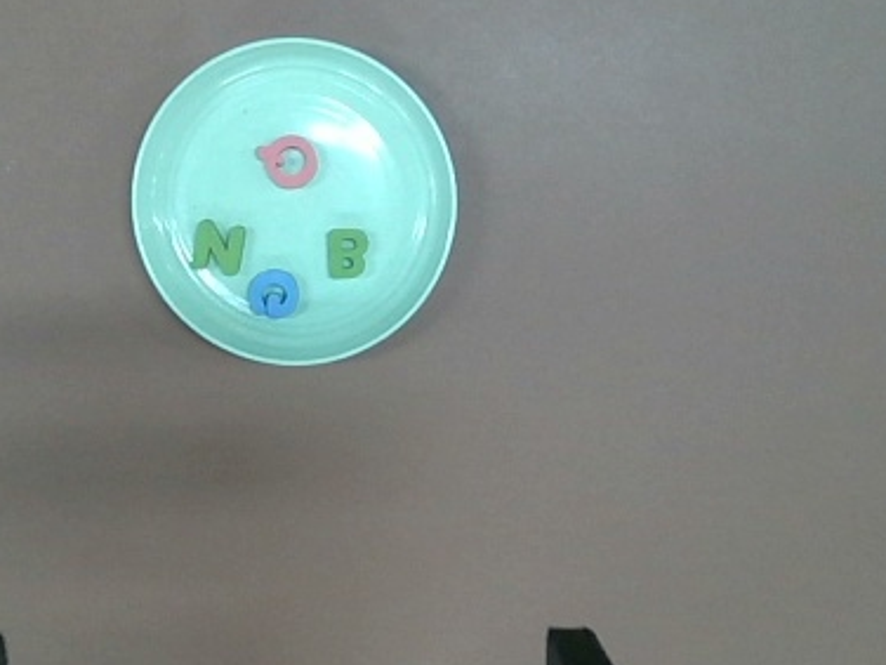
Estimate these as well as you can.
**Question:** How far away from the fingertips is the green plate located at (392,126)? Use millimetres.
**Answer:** 439 millimetres in a straight line.

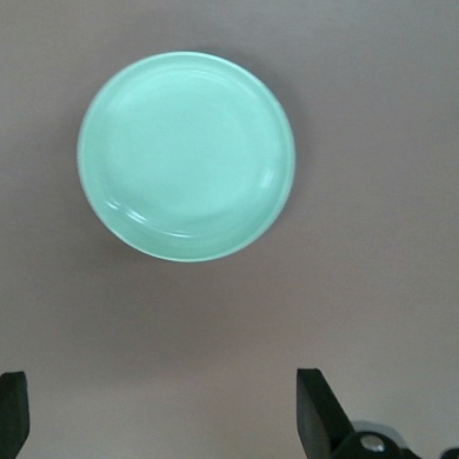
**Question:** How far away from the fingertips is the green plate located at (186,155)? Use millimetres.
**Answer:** 300 millimetres in a straight line.

